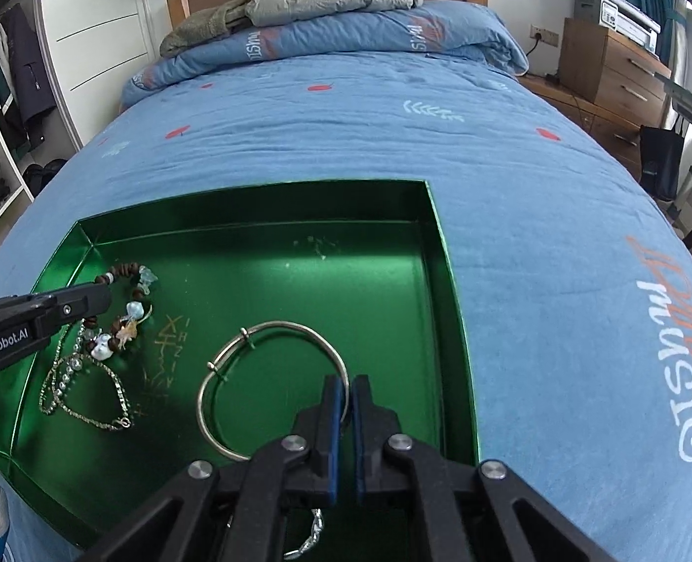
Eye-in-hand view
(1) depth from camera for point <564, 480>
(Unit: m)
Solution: Around 0.088 m.
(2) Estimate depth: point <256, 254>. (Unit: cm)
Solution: Around 18.5 cm.
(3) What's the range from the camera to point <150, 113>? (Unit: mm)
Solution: Around 579 mm.
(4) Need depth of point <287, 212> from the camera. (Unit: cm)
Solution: Around 19.4 cm.
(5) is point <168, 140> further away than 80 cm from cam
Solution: No.
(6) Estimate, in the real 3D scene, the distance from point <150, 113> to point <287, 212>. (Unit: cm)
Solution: Around 72.8 cm.
